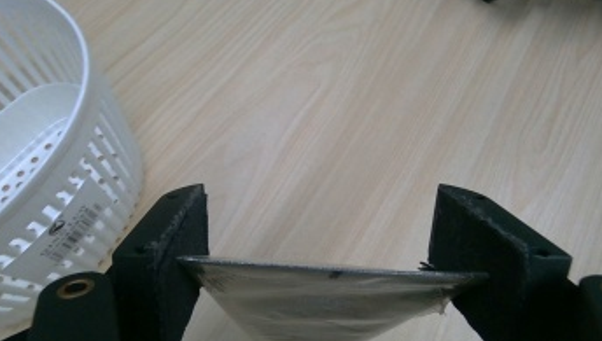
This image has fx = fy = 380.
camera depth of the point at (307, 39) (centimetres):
31.1
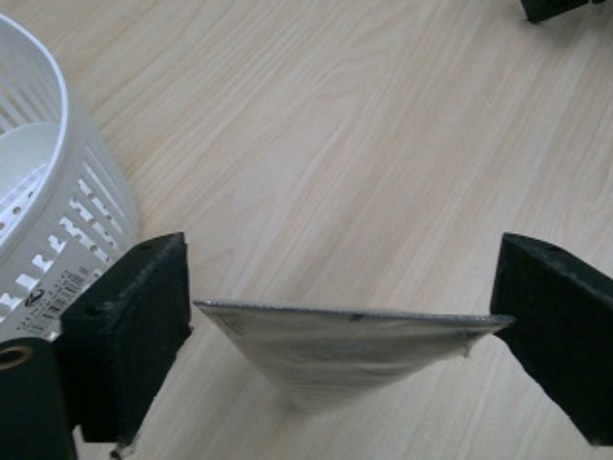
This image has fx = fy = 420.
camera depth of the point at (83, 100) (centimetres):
27.5
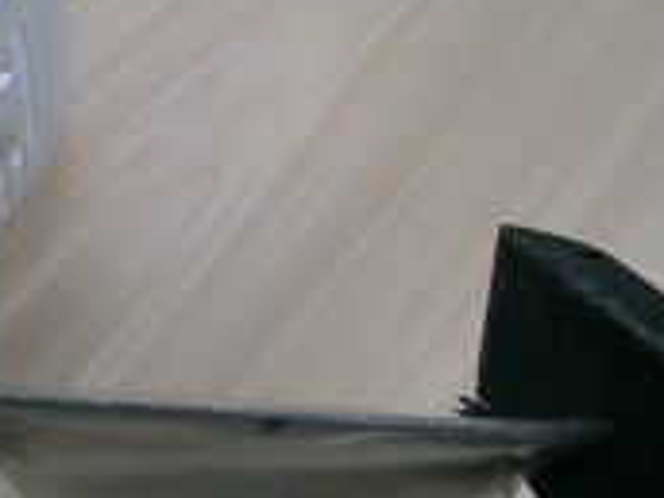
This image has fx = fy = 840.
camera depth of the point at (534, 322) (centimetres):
10.0
